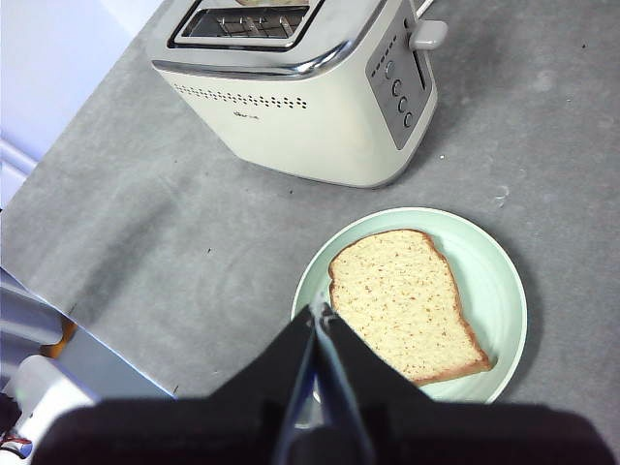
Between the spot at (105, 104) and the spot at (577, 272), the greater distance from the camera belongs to the spot at (105, 104).
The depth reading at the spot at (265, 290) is 46.7 centimetres.
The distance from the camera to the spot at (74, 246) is 63.7 centimetres.
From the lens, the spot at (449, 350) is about 34.4 centimetres away.
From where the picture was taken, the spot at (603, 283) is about 34.4 centimetres away.
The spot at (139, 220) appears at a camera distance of 60.8 centimetres.
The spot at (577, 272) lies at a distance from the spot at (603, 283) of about 1.9 centimetres.
